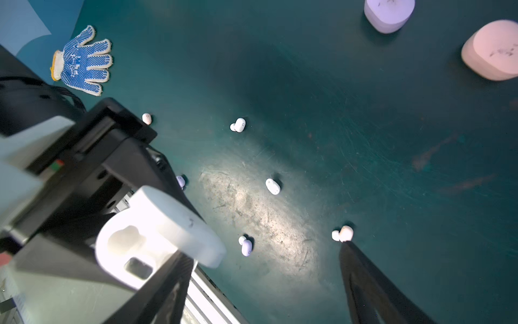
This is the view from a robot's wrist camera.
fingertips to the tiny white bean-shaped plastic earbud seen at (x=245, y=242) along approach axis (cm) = 13
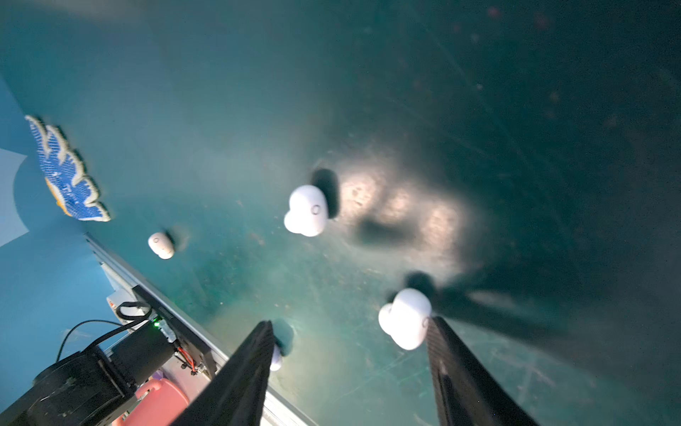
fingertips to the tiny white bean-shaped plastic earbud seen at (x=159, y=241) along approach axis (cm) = 13
